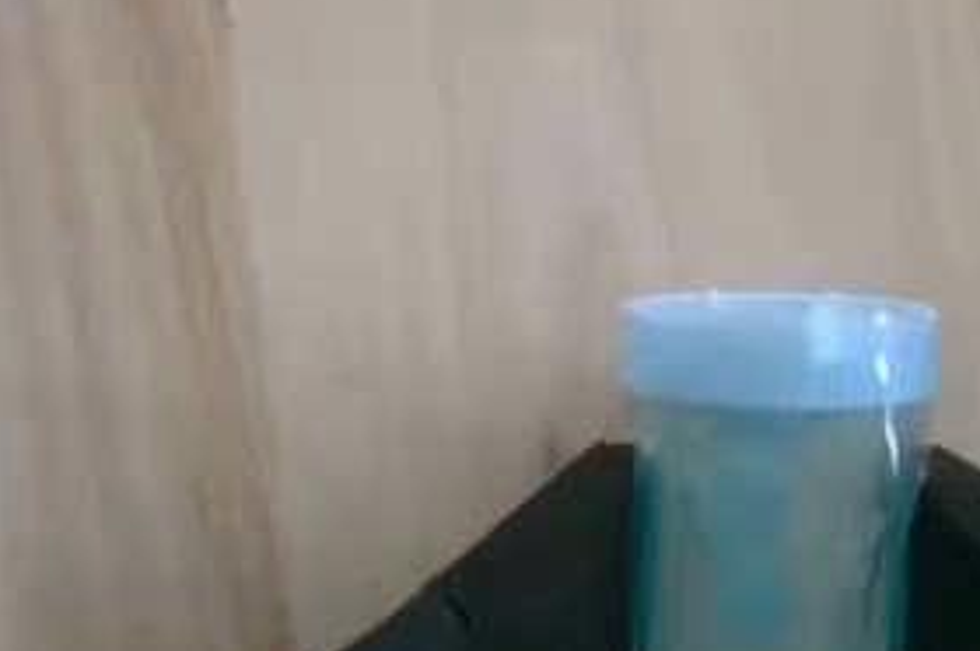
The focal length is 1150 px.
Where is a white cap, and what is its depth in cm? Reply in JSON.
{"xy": [736, 351], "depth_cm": 8.7}
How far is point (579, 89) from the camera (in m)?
0.13
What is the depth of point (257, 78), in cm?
12.6
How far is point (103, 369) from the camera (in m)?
0.12
